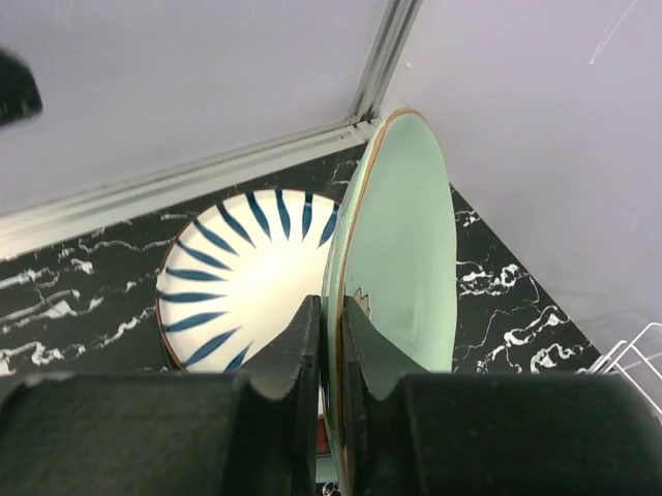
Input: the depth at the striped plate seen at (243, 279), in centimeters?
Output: 32.6
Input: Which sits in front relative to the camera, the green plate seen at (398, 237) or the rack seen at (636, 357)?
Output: green plate
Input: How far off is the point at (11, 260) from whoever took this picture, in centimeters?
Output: 38.2
